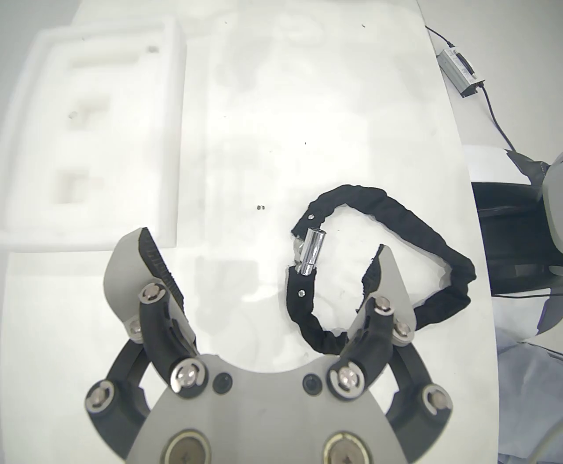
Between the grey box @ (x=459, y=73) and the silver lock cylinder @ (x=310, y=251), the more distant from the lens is the grey box.
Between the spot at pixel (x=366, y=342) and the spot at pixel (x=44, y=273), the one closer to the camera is the spot at pixel (x=366, y=342).
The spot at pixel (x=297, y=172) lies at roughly 265 mm from the camera.
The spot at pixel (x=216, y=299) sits 232 mm from the camera.
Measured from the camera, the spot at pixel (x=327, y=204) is 235 mm away.
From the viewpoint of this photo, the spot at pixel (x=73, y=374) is 209 mm away.
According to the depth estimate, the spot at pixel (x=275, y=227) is 250 mm from the camera.
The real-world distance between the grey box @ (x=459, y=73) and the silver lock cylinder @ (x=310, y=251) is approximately 1527 mm.
